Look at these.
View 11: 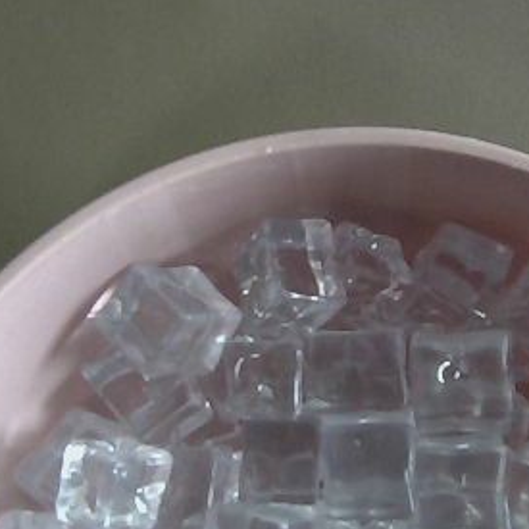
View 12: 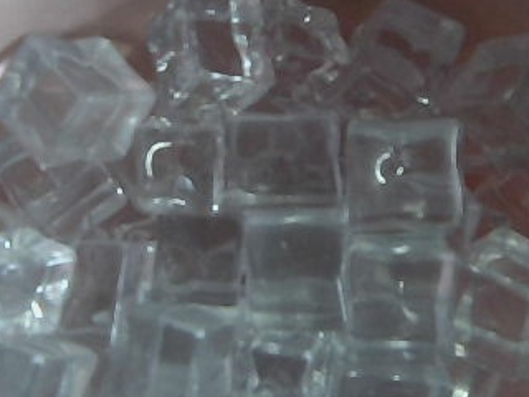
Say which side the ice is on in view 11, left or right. left
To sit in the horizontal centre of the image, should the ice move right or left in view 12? right
